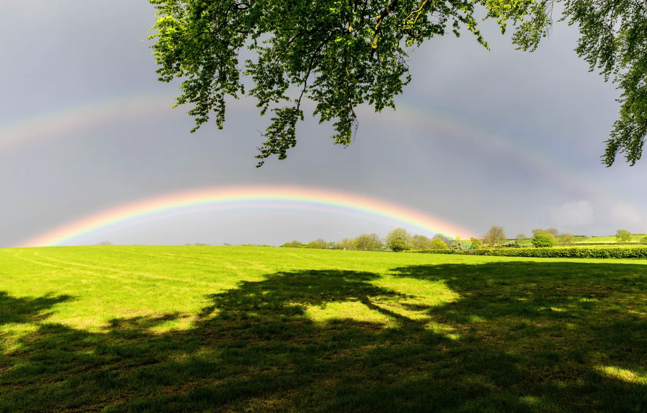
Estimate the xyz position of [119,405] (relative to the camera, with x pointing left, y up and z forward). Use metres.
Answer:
(3.89, -3.80, 5.47)

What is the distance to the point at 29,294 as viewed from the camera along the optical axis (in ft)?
50.4

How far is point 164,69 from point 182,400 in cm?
1201

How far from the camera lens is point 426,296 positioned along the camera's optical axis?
47.8 ft

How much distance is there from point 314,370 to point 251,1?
13019 millimetres

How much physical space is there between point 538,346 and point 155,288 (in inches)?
699

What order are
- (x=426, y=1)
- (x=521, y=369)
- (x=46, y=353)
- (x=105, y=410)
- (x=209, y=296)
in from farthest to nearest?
1. (x=209, y=296)
2. (x=426, y=1)
3. (x=46, y=353)
4. (x=521, y=369)
5. (x=105, y=410)

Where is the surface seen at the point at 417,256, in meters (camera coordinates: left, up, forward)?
(-13.39, -7.13, 40.69)

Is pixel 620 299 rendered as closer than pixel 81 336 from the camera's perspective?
No

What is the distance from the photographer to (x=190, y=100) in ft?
41.8

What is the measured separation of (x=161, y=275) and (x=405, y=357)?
19493mm

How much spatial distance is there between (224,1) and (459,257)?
41.5m

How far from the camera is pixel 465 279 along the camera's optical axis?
19.2 metres

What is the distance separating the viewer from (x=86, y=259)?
3148 centimetres

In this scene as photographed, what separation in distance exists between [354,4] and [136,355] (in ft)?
47.6

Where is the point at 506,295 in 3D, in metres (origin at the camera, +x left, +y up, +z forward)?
(-9.01, -4.38, 14.10)

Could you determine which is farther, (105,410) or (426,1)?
(426,1)

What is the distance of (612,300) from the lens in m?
12.3

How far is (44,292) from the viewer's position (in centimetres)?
1557

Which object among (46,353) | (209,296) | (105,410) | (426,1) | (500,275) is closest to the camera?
(105,410)

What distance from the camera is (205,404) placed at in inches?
213

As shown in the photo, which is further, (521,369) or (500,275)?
(500,275)

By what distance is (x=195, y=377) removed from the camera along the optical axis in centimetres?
655
